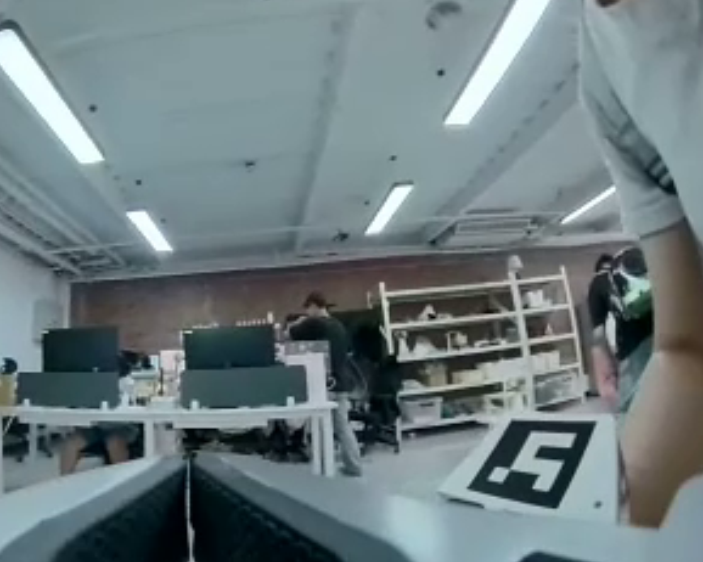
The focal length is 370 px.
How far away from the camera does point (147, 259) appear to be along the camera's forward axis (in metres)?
4.402

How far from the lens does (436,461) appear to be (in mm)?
3447

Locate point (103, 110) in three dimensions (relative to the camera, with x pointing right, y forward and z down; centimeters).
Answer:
(-168.5, 209.2, -130.2)

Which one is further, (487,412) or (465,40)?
(487,412)

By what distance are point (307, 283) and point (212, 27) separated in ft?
11.992

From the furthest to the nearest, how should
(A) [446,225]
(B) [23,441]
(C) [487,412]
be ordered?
1. (A) [446,225]
2. (C) [487,412]
3. (B) [23,441]

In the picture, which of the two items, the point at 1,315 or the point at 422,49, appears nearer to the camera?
the point at 422,49

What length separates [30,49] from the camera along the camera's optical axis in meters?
1.064

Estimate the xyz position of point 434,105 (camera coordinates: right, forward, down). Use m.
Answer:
(0.764, 3.133, -1.441)

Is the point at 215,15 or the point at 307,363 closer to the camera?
the point at 215,15

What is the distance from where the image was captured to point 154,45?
1774mm

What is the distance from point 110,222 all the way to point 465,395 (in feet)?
16.330

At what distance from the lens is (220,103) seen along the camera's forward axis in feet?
8.087

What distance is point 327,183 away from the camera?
403.9 cm

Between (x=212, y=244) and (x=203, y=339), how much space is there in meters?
2.623

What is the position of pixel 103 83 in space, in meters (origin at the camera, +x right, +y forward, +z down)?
(-1.523, 1.875, -1.378)

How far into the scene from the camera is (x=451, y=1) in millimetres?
1703

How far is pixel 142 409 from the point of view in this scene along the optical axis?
2010 mm

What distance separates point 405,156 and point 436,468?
114.62 inches

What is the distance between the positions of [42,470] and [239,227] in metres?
3.685

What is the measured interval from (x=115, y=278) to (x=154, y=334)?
0.984 m

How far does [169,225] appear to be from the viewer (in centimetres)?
409.5

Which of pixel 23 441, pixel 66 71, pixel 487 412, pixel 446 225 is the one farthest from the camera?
pixel 446 225
